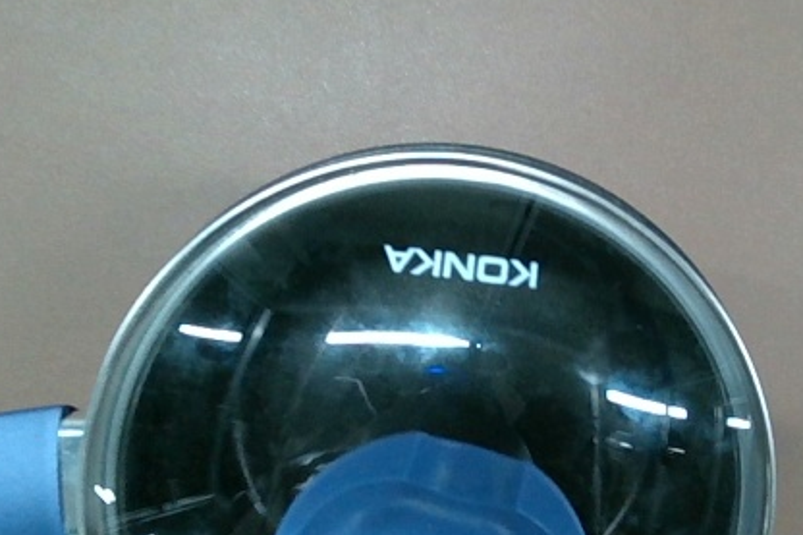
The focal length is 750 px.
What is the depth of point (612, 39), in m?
0.262
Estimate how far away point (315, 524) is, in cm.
12.9
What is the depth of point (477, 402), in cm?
17.9
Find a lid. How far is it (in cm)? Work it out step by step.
Position in the image: (414, 331)
Edges: (85, 465), (771, 465)
Span in pixels = 771 - 85 = 686 px
Real span ~ 16.9 cm
Distance = focal length * real span / span in pixels = 750 * 16.9 / 686 = 18.5 cm
